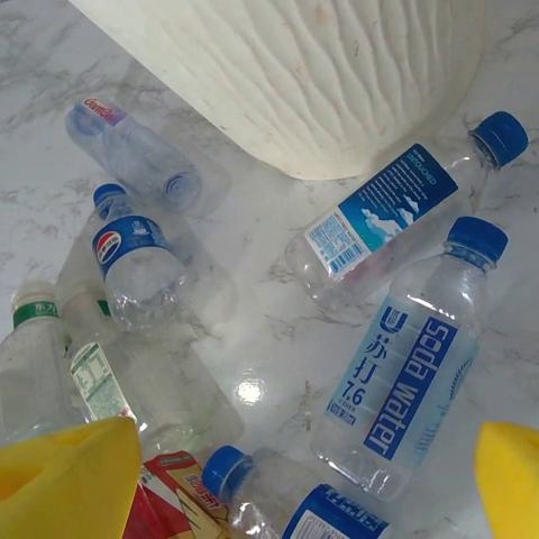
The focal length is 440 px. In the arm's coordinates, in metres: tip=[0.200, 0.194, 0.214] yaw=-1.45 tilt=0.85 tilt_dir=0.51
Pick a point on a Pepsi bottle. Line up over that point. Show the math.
Pepsi bottle: at (138, 253)
Going straight down, the gripper lands at: (426, 435)
Error right in the image ≈ -0.198 m
Error up in the image ≈ 0.127 m
Image right, in the arm's axes = (cos(yaw), sin(yaw)) = (cos(-1.45), sin(-1.45)) = (0.121, -0.993)
Image up, in the arm's axes = (-sin(yaw), cos(yaw)) = (0.993, 0.121)
Move = error right × image right + error up × image up = -0.198 × (0.121, -0.993) + 0.127 × (0.993, 0.121) = (0.102, 0.212) m
Goal = tip + move = (0.200, 0.194) + (0.102, 0.212) = (0.302, 0.406) m
Distance to move = √(0.102² + 0.212²) = 0.235 m
Lined up already (within 0.02 m)? 0.235 ≥ 0.02, so no
